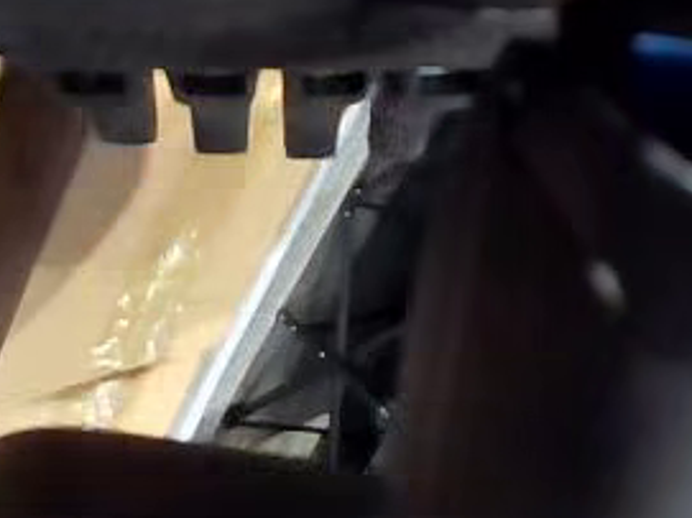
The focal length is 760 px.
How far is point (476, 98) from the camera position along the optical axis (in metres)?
0.06

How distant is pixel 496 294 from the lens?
0.186ft

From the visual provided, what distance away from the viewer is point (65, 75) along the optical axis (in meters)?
0.11

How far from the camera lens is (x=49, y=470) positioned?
0.08 metres

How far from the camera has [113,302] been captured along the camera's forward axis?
322mm

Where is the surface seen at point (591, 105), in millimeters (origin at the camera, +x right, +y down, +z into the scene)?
(15, -10, 49)

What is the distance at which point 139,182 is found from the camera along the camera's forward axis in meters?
0.28

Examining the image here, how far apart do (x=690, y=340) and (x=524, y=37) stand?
0.03 meters

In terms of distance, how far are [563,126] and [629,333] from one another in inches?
0.53

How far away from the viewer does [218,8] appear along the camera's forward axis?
0.06m

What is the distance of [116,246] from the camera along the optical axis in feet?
0.98

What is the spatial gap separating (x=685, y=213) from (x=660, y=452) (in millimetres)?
15

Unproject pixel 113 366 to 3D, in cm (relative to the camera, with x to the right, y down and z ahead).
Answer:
(-10.8, 5.0, 35.4)

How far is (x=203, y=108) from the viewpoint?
0.15m

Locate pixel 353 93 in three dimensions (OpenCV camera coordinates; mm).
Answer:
(1, -28, 128)
